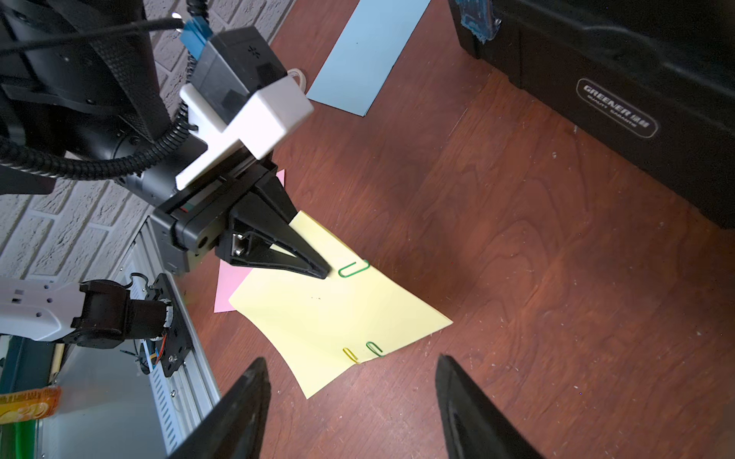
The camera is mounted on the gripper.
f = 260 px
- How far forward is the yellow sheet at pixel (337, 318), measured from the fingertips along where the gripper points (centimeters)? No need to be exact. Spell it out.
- Twelve centimetres.
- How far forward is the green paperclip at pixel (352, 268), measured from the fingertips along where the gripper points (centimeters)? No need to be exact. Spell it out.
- Ten centimetres.
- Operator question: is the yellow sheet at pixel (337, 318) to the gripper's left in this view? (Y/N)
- Y.
